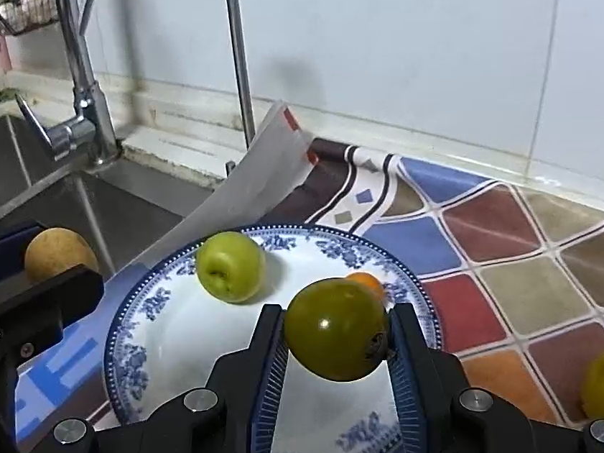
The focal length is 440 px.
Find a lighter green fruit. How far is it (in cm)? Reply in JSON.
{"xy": [229, 266], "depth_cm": 28.7}
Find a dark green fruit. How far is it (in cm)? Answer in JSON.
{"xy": [334, 328], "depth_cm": 10.8}
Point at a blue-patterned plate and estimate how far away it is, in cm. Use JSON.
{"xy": [136, 349], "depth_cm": 26.1}
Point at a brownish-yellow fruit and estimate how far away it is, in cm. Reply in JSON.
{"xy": [57, 252], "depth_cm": 13.4}
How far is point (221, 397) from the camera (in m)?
0.075
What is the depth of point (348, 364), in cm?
10.9
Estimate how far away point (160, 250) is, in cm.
32.6
